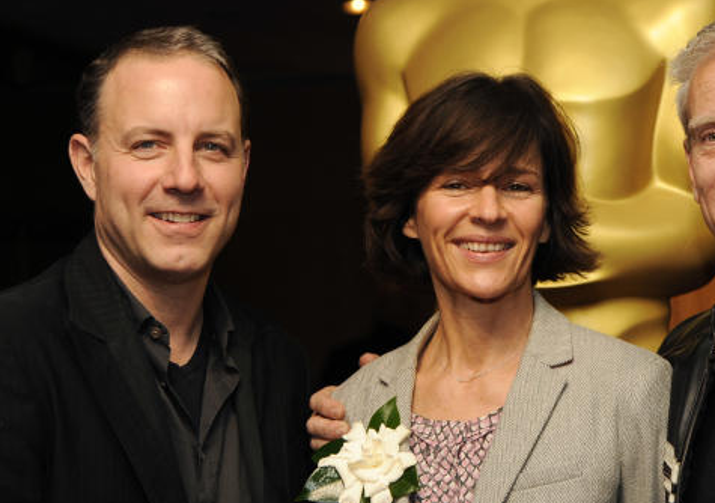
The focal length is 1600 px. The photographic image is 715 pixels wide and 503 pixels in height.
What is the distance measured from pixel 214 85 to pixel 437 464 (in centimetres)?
67

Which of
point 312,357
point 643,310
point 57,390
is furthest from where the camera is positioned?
point 312,357

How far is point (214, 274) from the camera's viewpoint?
13900 mm

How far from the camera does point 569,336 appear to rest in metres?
2.49

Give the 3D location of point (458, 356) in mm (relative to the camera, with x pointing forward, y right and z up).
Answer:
(2576, 163, -169)

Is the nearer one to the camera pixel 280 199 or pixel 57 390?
pixel 57 390

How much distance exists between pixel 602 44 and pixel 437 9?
1.39ft

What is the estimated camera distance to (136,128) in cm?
242

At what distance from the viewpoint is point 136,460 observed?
2259 millimetres

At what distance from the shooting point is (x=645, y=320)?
336cm

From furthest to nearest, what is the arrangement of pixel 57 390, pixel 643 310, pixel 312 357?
pixel 312 357 > pixel 643 310 > pixel 57 390

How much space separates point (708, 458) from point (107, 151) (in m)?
1.00

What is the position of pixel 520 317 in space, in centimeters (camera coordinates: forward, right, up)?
(256, 26, -11)

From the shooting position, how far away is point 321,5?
10030 millimetres

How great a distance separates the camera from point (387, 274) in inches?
110

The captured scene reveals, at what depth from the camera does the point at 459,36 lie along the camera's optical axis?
139 inches

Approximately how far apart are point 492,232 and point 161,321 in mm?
527

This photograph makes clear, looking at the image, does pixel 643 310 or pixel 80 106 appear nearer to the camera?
pixel 80 106

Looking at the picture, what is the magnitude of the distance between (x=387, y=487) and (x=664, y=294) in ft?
3.95

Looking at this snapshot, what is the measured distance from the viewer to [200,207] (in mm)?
2410

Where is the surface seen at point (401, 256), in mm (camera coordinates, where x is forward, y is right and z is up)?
(2735, 75, -9)

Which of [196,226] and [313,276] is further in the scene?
[313,276]

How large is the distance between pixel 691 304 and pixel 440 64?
92cm
